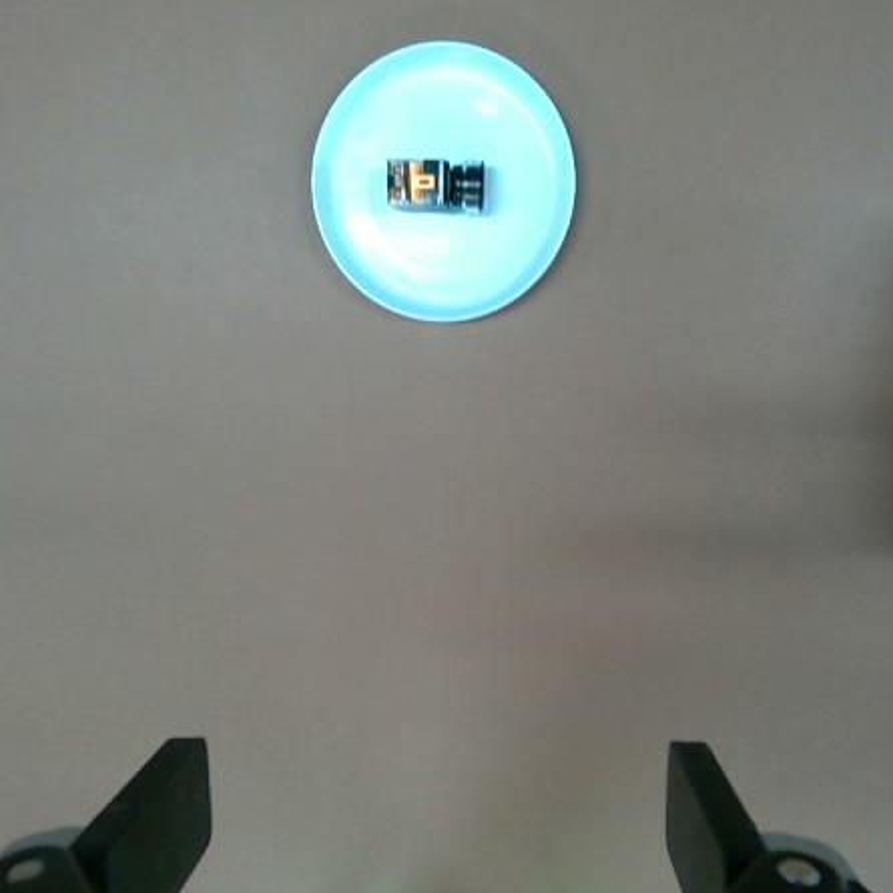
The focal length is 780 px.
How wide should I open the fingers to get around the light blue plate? Looks like 0.185 meters.
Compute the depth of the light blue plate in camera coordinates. It's 0.537 meters away.
